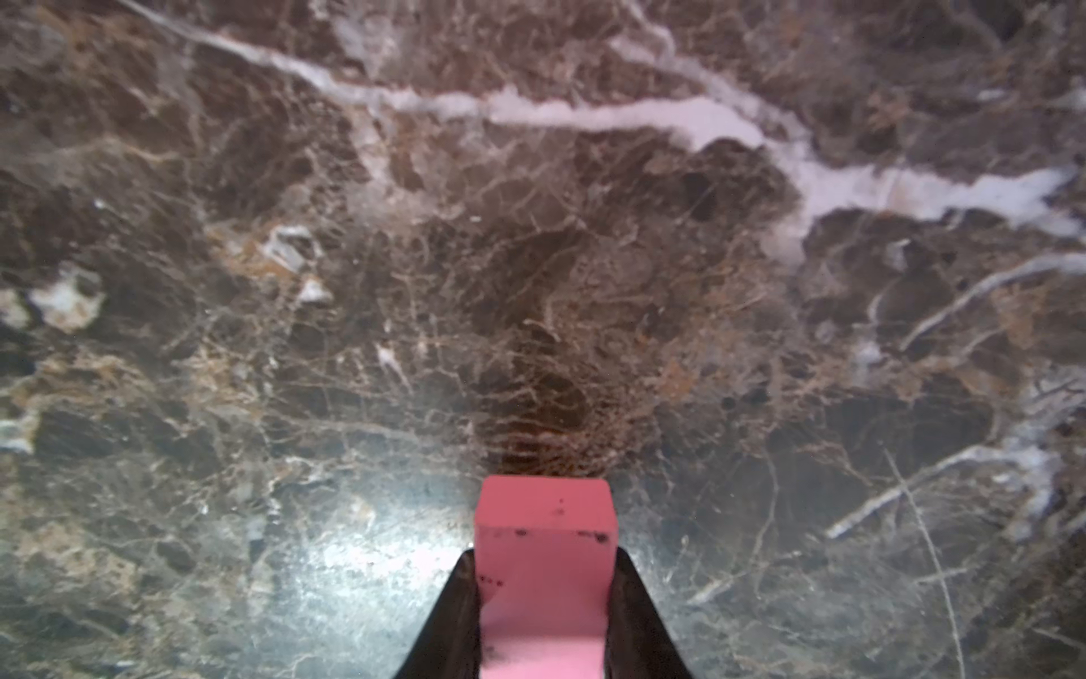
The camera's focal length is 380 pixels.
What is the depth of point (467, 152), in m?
0.082
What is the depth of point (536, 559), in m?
0.078
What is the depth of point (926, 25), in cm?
7.7
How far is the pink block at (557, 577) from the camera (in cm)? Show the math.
Actual span ≈ 2.8 cm
Edge pixels: (477, 577), (612, 577)
Span in the image = 612 − 477 = 135 px
Distance from the camera = focal length × actual span ÷ span in the image = 380 × 2.8 ÷ 135 = 7.9 cm
